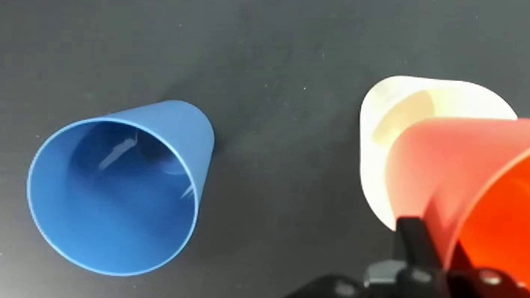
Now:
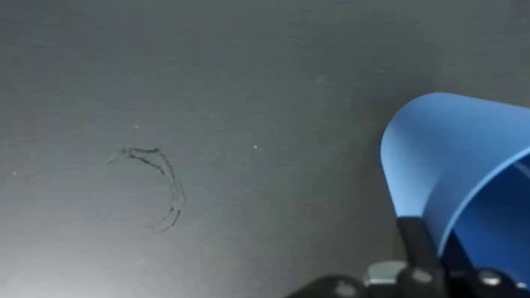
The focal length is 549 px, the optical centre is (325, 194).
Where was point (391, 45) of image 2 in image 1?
[143, 77]
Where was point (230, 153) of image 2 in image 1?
[18, 136]
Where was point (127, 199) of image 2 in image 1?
out of view
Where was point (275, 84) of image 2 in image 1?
[55, 90]
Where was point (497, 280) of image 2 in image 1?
on the gripper
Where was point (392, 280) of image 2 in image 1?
on the gripper
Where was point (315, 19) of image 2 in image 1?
[88, 49]
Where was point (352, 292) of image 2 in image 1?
on the gripper
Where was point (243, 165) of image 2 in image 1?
[27, 148]
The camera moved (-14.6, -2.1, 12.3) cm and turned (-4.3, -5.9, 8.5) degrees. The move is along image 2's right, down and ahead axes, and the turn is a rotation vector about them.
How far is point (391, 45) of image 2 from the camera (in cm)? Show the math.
In image 1: (143, 77)
Lens distortion: small
With the camera's turn undone = (143, 77) rotated by (4.3, 5.9, -8.5) degrees = (183, 61)
Parallax in x = 183 - 391 = -208 px
Pixels from centre = 183 - 325 = -142 px
Depth = (focal length · move right - pixels from centre · move ahead) / parallax = (549 · (-14.6) - (-142) · 12.3) / (-208) = (-8015.4 - (-1746.6)) / (-208) = -6268.8 / (-208) = 30.1 cm
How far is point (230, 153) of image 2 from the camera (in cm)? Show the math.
In image 1: (18, 136)
Lens distortion: small
With the camera's turn undone = (18, 136) rotated by (4.3, 5.9, -8.5) degrees = (78, 138)
Parallax in x = 78 - 230 = -152 px
Pixels from centre = 78 - 325 = -247 px
Depth = (focal length · move right - pixels from centre · move ahead) / parallax = (549 · (-14.6) - (-247) · 12.3) / (-152) = (-8015.4 - (-3038.1)) / (-152) = -4977.3 / (-152) = 32.7 cm
